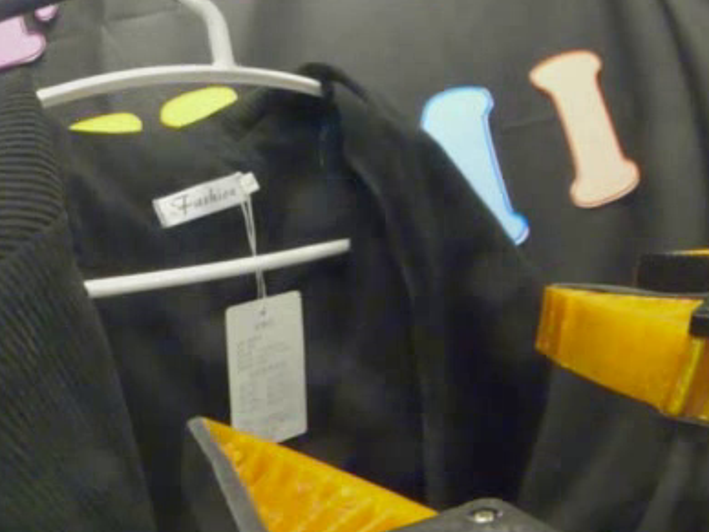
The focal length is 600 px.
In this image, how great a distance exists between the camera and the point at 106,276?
0.25m

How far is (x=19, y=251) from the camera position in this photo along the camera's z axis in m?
0.15

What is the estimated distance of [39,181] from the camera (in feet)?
0.55

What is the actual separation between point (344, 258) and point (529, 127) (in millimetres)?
757

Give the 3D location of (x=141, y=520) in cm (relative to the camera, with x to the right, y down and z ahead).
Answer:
(-6.1, 10.5, 18.5)

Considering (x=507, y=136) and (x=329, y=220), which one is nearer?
(x=329, y=220)

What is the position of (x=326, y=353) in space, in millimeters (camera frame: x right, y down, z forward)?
(-13, 55, 337)

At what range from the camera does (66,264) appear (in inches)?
6.72

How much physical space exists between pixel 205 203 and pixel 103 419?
145mm

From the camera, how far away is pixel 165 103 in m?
0.95

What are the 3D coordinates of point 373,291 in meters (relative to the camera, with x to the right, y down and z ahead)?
(0.011, 0.016, 0.326)

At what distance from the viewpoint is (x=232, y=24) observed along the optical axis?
0.98m

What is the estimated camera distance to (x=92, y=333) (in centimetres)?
17.6

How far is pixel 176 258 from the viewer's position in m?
0.27

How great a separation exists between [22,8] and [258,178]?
176mm

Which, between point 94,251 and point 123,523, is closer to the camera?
point 123,523

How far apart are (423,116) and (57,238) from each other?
882 mm

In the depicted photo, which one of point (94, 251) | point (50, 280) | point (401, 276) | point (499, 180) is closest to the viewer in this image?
point (50, 280)

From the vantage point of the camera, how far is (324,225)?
1.055 feet

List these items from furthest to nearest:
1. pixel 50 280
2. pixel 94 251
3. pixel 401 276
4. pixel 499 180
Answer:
pixel 499 180 → pixel 401 276 → pixel 94 251 → pixel 50 280

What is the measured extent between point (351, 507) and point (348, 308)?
213mm

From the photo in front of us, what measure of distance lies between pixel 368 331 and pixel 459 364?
5.8cm

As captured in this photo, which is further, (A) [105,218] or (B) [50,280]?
(A) [105,218]
